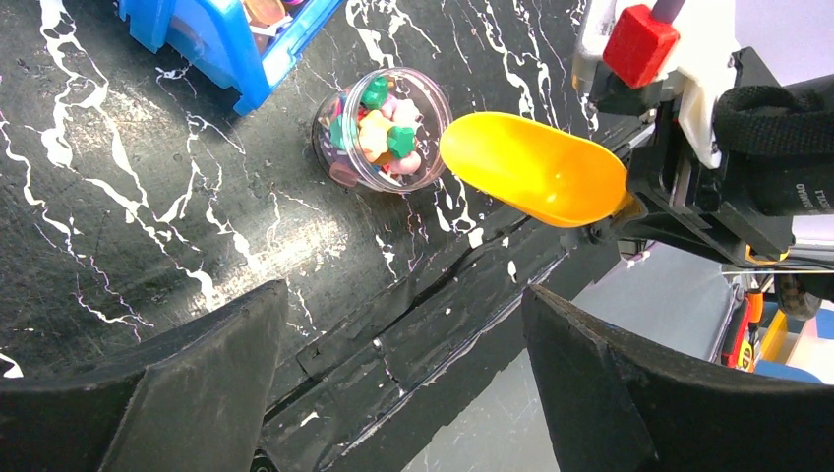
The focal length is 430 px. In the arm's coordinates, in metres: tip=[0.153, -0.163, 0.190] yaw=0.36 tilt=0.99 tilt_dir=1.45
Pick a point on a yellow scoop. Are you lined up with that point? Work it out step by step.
Yellow scoop: at (540, 167)
Spot straight below the gripper: (257, 257)
Error right in the picture ≈ 0.161 m
Error up in the picture ≈ 0.062 m
Picture right, in the arm's axes = (cos(yaw), sin(yaw)) = (cos(0.36), sin(0.36)) = (0.936, 0.352)
Picture up, in the arm's axes = (-sin(yaw), cos(yaw)) = (-0.352, 0.936)
Move = error right × picture right + error up × picture up = 0.161 × (0.936, 0.352) + 0.062 × (-0.352, 0.936) = (0.129, 0.115) m
Target = tip + move = (0.153, -0.163) + (0.129, 0.115) = (0.282, -0.048) m
Distance to move = √(0.129² + 0.115²) = 0.173 m
Lined up (within 0.02 m)? 0.173 ≥ 0.02, so no
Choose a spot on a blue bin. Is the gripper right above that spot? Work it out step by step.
Blue bin: at (201, 25)
Spot straight below the gripper: (257, 257)
Error right in the picture ≈ -0.046 m
Error up in the picture ≈ 0.118 m
Picture right, in the arm's axes = (cos(yaw), sin(yaw)) = (cos(0.36), sin(0.36)) = (0.936, 0.352)
Picture up, in the arm's axes = (-sin(yaw), cos(yaw)) = (-0.352, 0.936)
Move = error right × picture right + error up × picture up = -0.046 × (0.936, 0.352) + 0.118 × (-0.352, 0.936) = (-0.085, 0.094) m
Target = tip + move = (0.153, -0.163) + (-0.085, 0.094) = (0.068, -0.069) m
Distance to move = √((-0.085)² + 0.094²) = 0.127 m
Lined up (within 0.02 m)? 0.127 ≥ 0.02, so no
